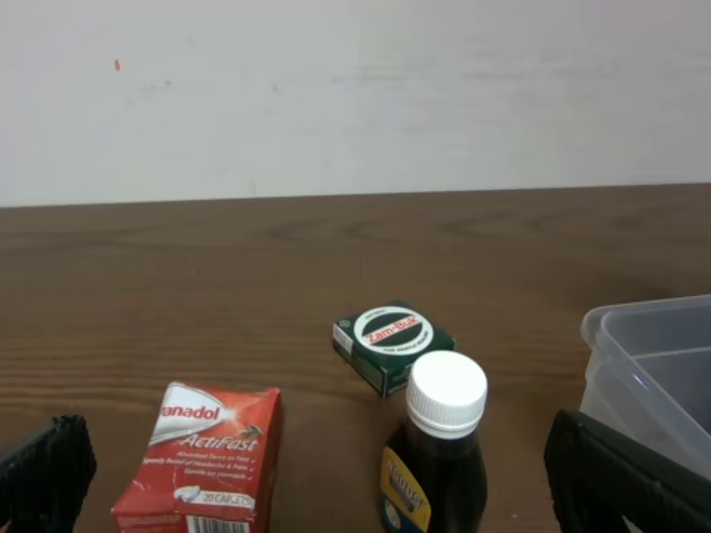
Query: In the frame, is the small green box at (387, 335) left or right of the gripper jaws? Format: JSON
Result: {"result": "right"}
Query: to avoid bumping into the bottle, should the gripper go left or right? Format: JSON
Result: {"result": "left"}
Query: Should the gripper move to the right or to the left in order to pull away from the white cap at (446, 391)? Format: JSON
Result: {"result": "left"}
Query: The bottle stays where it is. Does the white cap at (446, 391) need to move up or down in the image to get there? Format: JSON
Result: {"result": "down"}
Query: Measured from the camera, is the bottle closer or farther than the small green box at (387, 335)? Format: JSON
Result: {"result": "closer"}
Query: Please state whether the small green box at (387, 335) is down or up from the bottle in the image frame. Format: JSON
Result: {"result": "up"}
